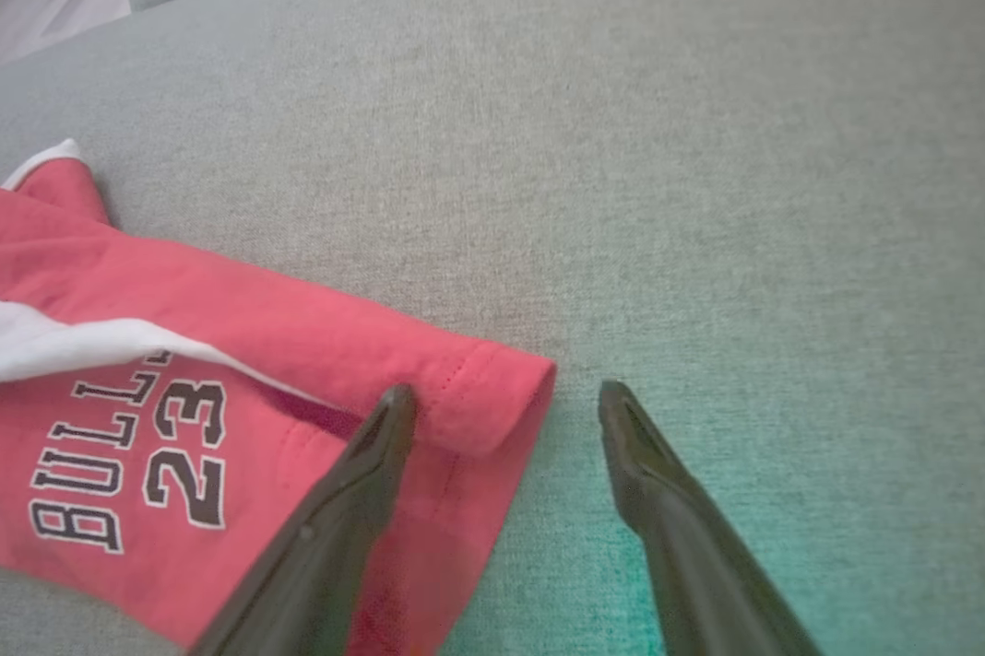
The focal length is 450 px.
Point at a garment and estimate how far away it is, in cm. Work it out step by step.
Location: (148, 380)
Edge pixels: (134, 615), (235, 262)
Span in pixels = sqrt((235 - 134)^2 + (615 - 262)^2) = 367 px
Physical span ≈ 9.7 cm
Distance from the camera = focal length * physical span / span in pixels = 450 * 9.7 / 367 = 11.9 cm
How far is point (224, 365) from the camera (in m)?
0.113
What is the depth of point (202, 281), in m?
0.122
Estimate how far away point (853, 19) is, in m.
0.160
